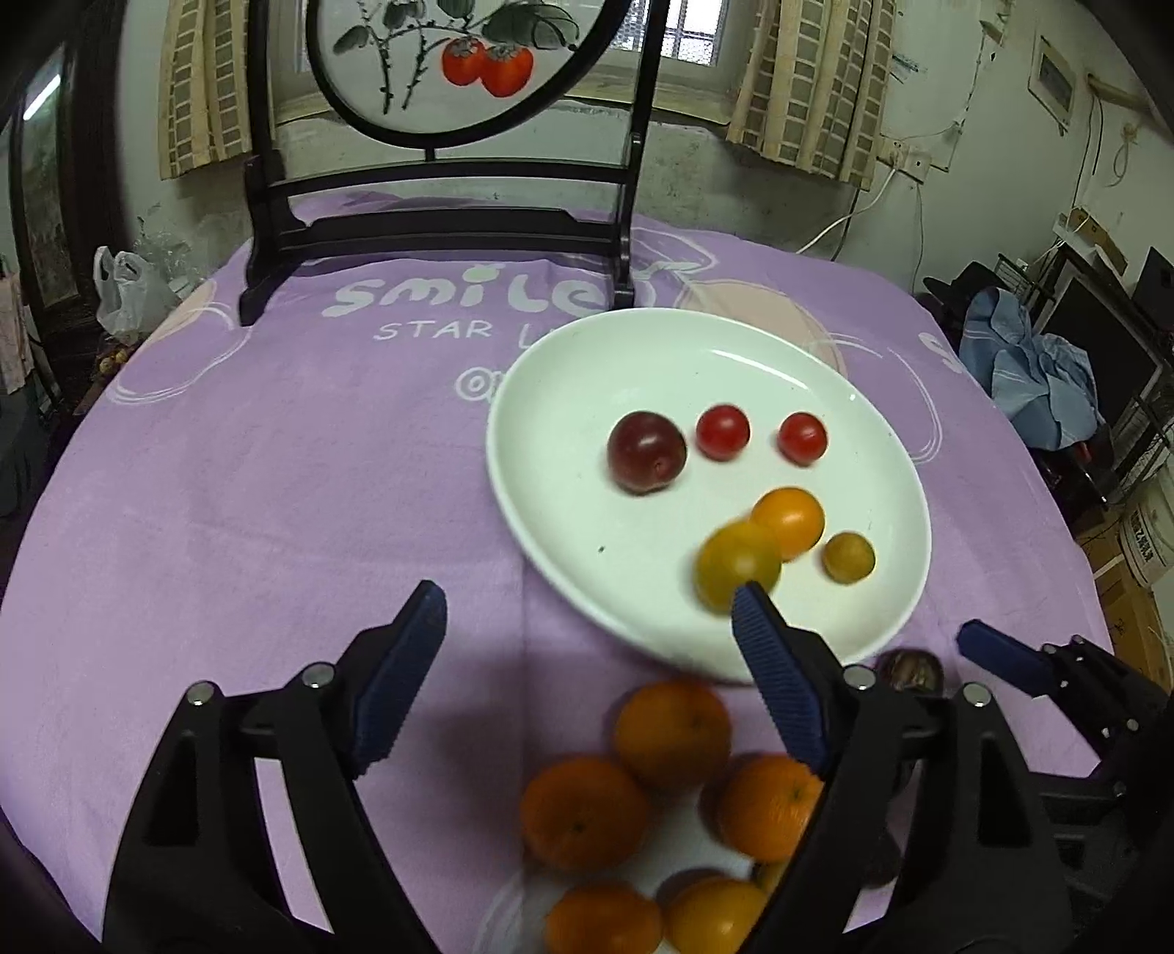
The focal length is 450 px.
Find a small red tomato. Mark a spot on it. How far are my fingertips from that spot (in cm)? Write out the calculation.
Where the fingertips would meet: at (585, 584), depth ~ 13.1 cm
Small red tomato: at (723, 428), depth ~ 23.5 cm
Ahead = object depth - fingertip depth = 23.5 - 13.1 = 10.4 cm
Right of the fingertips ~ 7.4 cm
Down from the fingertips ~ -5.5 cm
Total distance = sqrt(ahead**2 + right**2 + down**2) = sqrt(10.4**2 + 7.4**2 + (-5.5)**2) = 13.9 cm
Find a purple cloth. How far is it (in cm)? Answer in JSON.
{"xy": [258, 492], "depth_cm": 19.9}
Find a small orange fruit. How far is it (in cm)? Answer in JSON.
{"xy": [585, 813], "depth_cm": 11.0}
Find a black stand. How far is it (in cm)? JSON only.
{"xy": [283, 240], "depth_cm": 32.5}
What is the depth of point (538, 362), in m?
0.253
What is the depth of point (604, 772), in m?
0.124
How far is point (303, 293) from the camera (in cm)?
33.5
